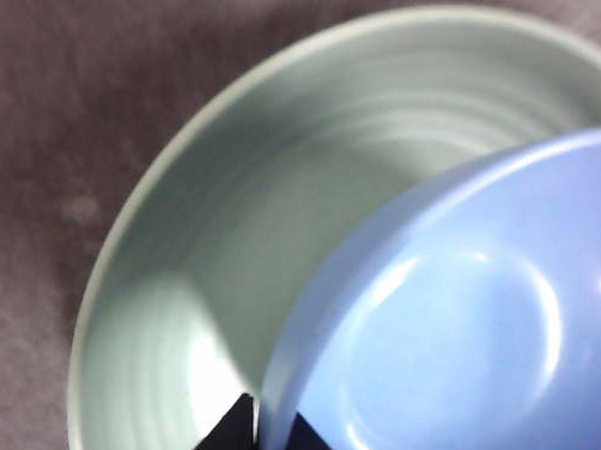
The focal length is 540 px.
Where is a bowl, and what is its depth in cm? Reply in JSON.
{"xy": [388, 98], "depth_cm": 15.2}
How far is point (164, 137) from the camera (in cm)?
14.8
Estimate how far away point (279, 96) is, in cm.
14.2
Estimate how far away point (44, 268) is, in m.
0.15
